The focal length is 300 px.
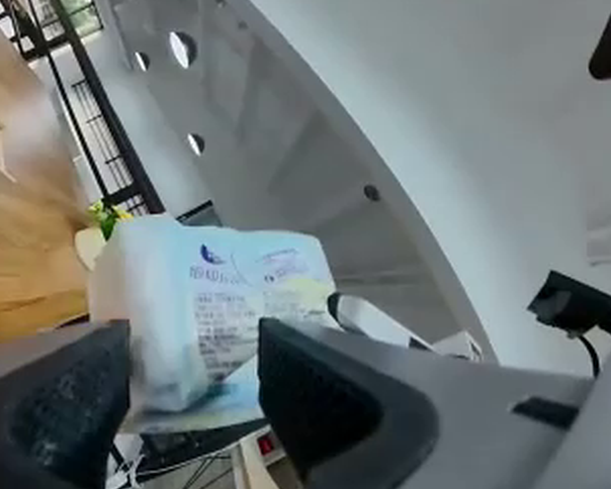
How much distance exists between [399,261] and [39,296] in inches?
182.87

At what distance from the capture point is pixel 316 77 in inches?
66.36

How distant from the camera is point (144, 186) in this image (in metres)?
1.302

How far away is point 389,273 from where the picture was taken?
16.126 feet

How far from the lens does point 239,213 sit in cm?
714.3

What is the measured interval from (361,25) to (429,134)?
0.863m

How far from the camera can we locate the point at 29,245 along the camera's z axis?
14.56 inches

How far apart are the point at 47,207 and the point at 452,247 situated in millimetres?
1910

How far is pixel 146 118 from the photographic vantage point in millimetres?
6046

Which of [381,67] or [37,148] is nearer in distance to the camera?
[37,148]

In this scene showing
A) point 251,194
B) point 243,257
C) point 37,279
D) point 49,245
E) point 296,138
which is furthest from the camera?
point 251,194

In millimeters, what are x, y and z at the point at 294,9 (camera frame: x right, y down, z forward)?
(29, -1543, 1696)

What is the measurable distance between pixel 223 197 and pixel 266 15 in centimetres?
567.2

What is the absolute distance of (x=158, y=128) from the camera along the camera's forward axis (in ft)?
20.350

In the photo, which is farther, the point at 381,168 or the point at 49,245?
the point at 381,168

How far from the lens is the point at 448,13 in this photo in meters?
1.807

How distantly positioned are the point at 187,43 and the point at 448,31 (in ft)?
9.596

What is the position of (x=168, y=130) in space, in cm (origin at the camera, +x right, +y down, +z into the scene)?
(-312.6, -267.2, 631.3)

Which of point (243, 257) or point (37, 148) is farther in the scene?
point (37, 148)

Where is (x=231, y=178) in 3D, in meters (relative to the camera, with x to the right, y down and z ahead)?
(-1.706, -1.545, 7.011)

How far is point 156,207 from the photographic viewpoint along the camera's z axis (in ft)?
4.278

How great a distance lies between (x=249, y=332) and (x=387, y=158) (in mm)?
1721

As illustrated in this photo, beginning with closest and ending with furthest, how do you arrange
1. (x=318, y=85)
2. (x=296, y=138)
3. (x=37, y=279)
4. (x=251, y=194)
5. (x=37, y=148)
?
1. (x=37, y=279)
2. (x=37, y=148)
3. (x=318, y=85)
4. (x=296, y=138)
5. (x=251, y=194)
